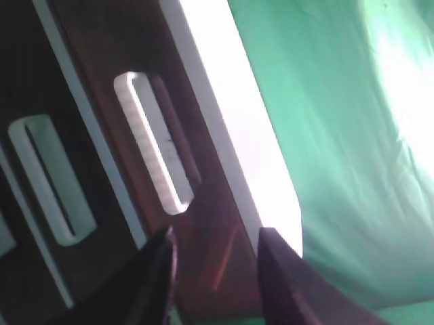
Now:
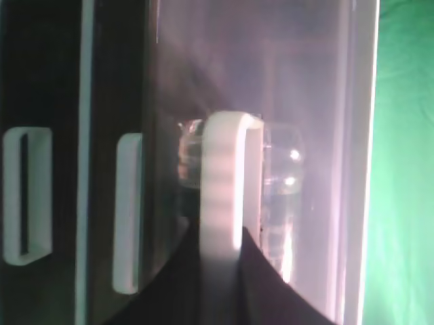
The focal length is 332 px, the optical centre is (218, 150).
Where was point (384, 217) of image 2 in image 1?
[309, 114]
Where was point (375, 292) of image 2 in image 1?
[325, 180]
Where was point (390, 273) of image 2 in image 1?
[330, 159]
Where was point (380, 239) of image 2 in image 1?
[312, 134]
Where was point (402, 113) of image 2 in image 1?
[289, 19]
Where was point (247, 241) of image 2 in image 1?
on the gripper
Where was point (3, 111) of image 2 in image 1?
out of view
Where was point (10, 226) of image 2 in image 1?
out of view
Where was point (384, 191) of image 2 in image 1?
[301, 93]
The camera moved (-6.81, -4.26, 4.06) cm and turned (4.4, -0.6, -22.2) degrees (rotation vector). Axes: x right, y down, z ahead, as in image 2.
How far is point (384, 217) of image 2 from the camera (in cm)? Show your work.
Match in image 1: (309, 114)
Lens distortion: small
Corrected for the turn = (309, 114) rotated by (-4.4, 0.6, 22.2) degrees = (315, 177)
Shift in x = 315 − 384 = -69 px
Pixels from centre = 315 − 218 = 97 px
Depth = (focal length × move right − pixels from centre × move ahead) / shift = (332 × (-6.81) − 97 × 4.06) / (-69) = (-2260.92 − 393.82) / (-69) = -2654.74 / (-69) = 38.5 cm
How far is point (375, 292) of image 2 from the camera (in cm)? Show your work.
Match in image 1: (325, 180)
Lens distortion: small
Corrected for the turn = (325, 180) rotated by (-4.4, 0.6, 22.2) degrees = (306, 245)
Shift in x = 306 − 375 = -69 px
Pixels from centre = 306 − 218 = 88 px
Depth = (focal length × move right − pixels from centre × move ahead) / shift = (332 × (-6.81) − 88 × 4.06) / (-69) = (-2260.92 − 357.28) / (-69) = -2618.2 / (-69) = 37.9 cm
